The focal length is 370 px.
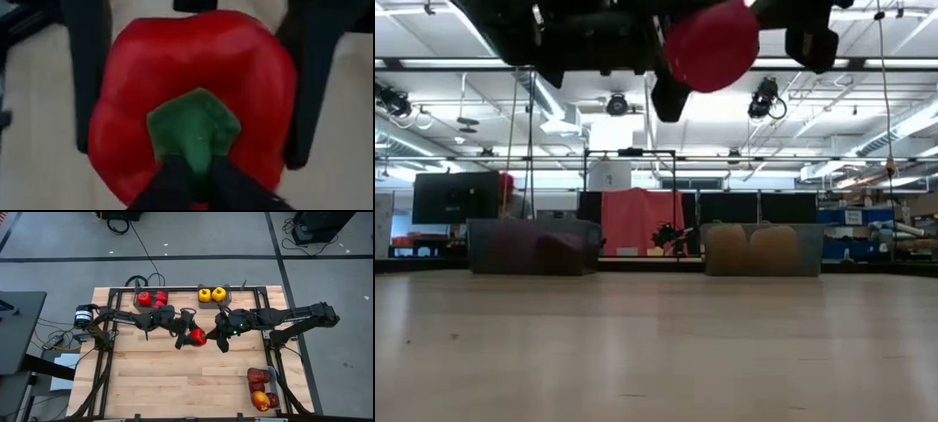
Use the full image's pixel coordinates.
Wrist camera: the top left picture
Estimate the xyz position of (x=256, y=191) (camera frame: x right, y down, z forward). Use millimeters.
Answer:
(15, 19, 82)

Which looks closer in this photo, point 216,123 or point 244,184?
point 244,184

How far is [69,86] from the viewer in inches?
21.10

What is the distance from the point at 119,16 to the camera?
0.57 m

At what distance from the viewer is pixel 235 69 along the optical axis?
119 mm

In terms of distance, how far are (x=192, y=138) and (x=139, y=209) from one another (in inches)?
1.62

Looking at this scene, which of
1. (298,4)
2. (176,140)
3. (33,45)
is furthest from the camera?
(33,45)

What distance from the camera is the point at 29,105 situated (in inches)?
21.61

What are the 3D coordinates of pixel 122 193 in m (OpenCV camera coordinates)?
(-0.022, 0.030, 0.125)

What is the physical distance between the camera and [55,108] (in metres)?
0.52

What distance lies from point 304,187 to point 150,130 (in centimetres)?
26.6

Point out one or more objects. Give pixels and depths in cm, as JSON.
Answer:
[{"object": "green stem", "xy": [193, 127], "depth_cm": 11.1}]

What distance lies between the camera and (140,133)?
121 mm

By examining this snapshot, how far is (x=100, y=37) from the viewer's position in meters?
0.13

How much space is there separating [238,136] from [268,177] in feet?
0.06

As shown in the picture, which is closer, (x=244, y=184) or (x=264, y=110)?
(x=244, y=184)

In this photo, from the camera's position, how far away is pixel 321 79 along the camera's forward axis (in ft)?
0.44

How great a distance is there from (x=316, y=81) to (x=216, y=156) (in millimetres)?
51
